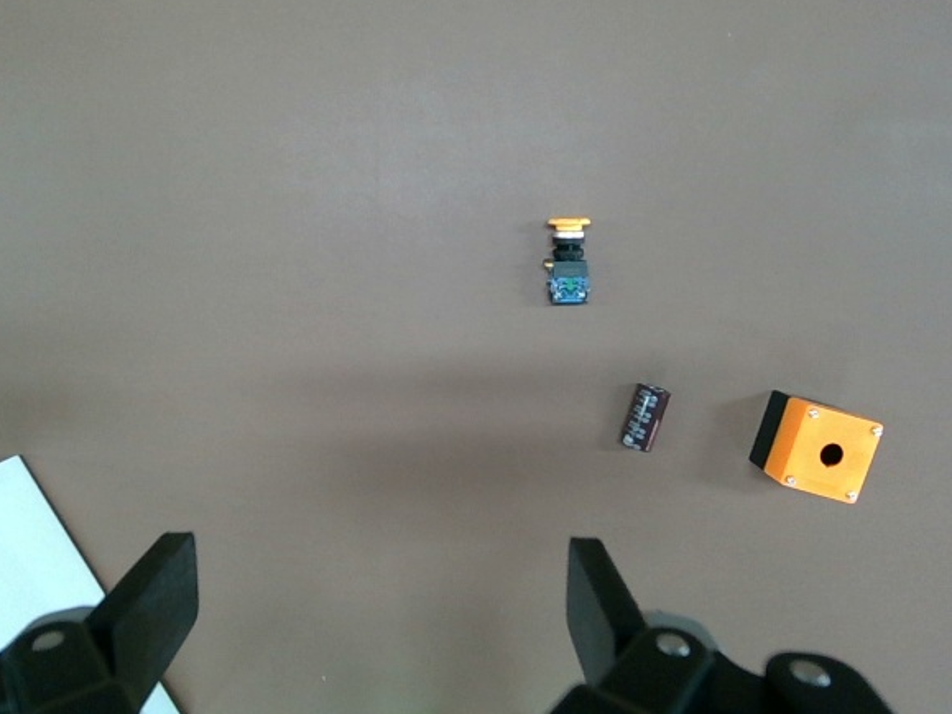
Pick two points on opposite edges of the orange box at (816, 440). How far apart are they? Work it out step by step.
Actual span ≈ 7.9 cm
Opposite edges: (801, 489), (828, 406)
Span in pixels = √((828 - 801)² + (489 - 406)²) = 87 px
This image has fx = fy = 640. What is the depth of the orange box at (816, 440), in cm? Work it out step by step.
Depth = focal length × actual span / span in pixels = 640 × 7.9 / 87 = 58.1 cm
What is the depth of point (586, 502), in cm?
64.5
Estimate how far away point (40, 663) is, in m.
0.102
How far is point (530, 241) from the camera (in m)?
0.614
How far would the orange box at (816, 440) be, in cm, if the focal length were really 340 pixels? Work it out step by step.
Depth = focal length × actual span / span in pixels = 340 × 7.9 / 87 = 30.9 cm
